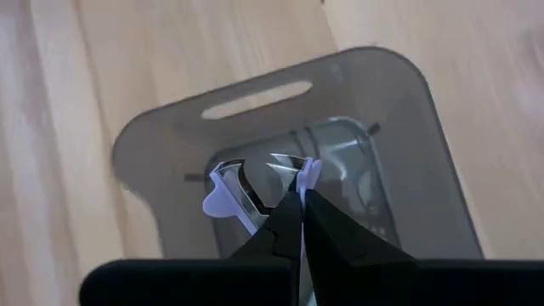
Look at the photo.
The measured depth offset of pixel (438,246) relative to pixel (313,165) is 2.0 inches.
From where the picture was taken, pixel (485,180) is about 6.8 inches away.
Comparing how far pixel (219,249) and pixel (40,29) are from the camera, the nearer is pixel (219,249).
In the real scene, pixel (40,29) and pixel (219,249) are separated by 9.5 inches, point to point.
